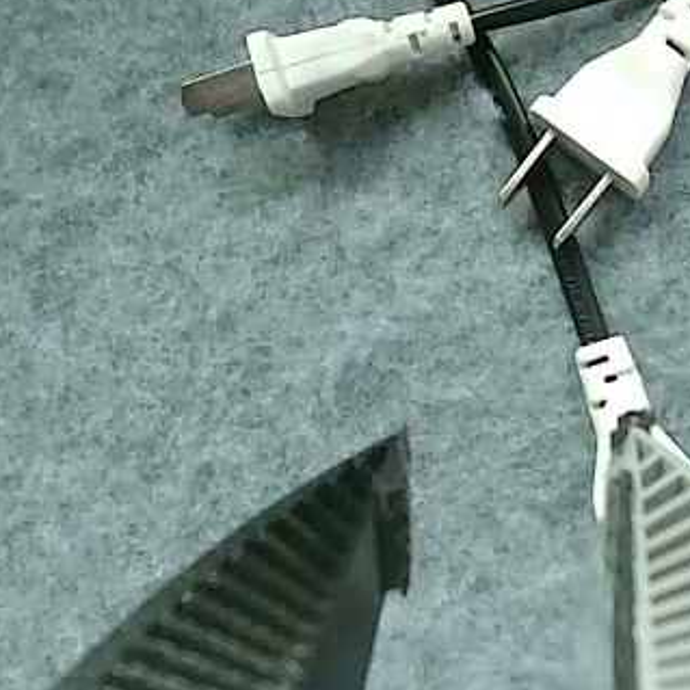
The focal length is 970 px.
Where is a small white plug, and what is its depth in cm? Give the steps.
Location: (295, 70)
Opposite edges: (182, 87), (435, 51)
Span in pixels = √((435 − 182)² + (87 − 51)²) = 256 px
Physical span ≈ 4.6 cm
Distance from the camera = focal length × physical span ÷ span in pixels = 970 × 4.6 ÷ 256 = 17.4 cm
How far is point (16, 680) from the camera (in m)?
0.20
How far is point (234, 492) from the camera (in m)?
0.19
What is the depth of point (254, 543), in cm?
10.7
